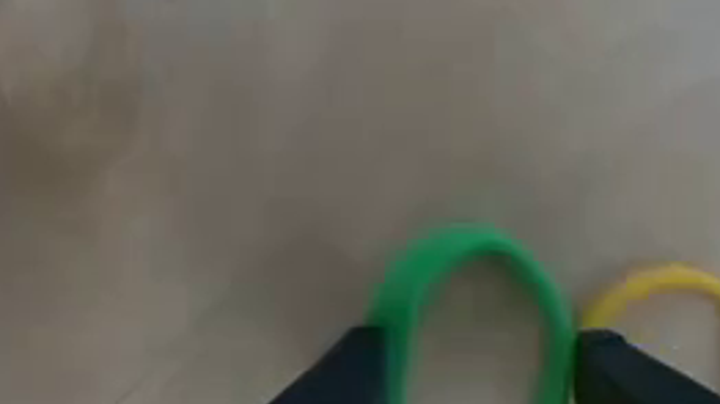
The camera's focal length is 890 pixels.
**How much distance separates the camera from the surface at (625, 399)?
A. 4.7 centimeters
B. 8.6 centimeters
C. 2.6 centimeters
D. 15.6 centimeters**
B

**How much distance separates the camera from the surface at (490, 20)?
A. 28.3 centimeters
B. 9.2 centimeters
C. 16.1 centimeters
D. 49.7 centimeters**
B

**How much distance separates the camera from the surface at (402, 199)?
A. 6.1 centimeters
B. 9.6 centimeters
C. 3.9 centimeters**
B

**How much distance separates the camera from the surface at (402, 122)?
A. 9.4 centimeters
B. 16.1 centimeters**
A

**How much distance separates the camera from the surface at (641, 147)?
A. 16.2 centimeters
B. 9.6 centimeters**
B

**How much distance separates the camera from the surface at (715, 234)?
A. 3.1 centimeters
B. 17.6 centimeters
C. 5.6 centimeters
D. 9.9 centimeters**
D

